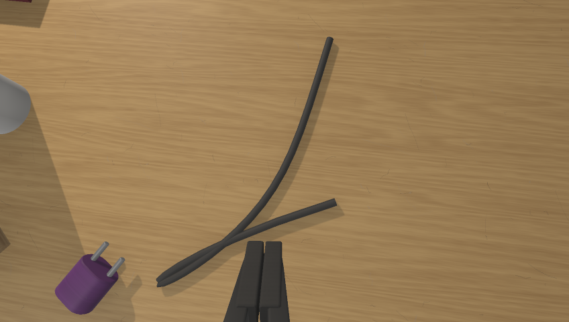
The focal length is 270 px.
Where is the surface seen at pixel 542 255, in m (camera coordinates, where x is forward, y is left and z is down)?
(0.197, -0.190, 0.069)

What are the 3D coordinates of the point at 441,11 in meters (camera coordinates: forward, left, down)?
(0.238, -0.140, -0.133)

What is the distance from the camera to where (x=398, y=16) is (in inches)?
9.46

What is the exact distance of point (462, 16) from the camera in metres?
0.235

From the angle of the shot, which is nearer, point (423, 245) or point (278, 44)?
point (423, 245)

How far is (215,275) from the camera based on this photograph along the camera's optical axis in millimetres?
214

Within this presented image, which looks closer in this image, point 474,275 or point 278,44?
point 474,275

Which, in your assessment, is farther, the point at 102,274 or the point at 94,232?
the point at 94,232

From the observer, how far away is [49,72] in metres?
0.261

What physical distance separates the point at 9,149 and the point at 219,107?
202mm

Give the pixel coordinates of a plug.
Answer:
(88,282)

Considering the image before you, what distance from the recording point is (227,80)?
243mm

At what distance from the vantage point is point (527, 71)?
22.2 centimetres

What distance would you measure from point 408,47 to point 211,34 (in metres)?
0.181

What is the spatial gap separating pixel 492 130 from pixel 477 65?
0.189 feet

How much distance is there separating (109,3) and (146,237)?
0.235 metres

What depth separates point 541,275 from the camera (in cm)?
19.5

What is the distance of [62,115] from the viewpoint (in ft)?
0.825
